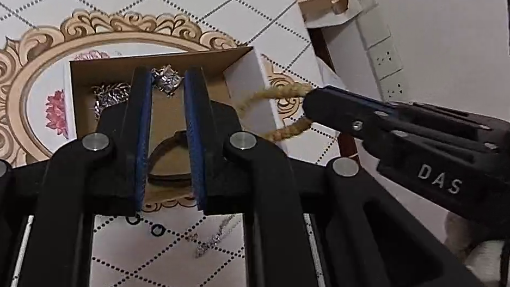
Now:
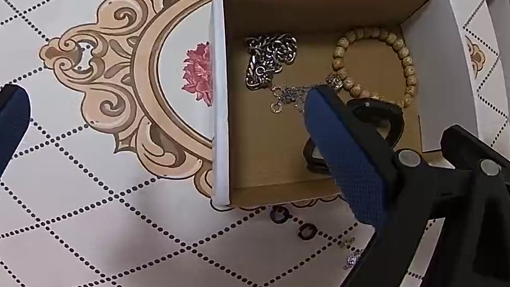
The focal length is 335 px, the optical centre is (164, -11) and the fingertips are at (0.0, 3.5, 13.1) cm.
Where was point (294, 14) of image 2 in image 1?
[127, 69]
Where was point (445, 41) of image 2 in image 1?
[252, 89]
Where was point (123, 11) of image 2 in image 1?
out of view
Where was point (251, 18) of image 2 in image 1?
[94, 73]
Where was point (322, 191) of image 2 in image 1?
[164, 198]
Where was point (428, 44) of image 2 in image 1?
[240, 90]
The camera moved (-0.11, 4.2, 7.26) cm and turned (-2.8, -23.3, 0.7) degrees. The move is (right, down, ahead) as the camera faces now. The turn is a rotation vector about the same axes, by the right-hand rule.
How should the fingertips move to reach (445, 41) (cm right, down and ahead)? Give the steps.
Match in image 1: (252, 89)
Lens distortion: too large to triangulate
Depth ≈ 17.6 cm
Right of the camera ≈ 20.3 cm
Down from the camera ≈ 3.8 cm
Offset = (right, down, depth) - fingertips = (20.3, 3.8, 17.6) - (0.0, 3.5, 13.1) = (20.3, 0.3, 4.5) cm
Would the fingertips close on that exact spot? no
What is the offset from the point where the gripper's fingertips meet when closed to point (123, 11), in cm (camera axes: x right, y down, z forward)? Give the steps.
Match in image 1: out of view, so can't triangulate
Depth ≈ 27.1 cm
Right of the camera = (x - centre x) * depth / focal length = (123 - 164) * 27.1 / 335 = -3.3 cm
Down from the camera = (y - centre y) * depth / focal length = (11 - (-11)) * 27.1 / 335 = 1.8 cm
Offset = (right, down, depth) - fingertips = (-3.3, 1.8, 27.1) - (0.0, 3.5, 13.1) = (-3.3, -1.7, 14.0) cm
Would the fingertips close on that exact spot? no
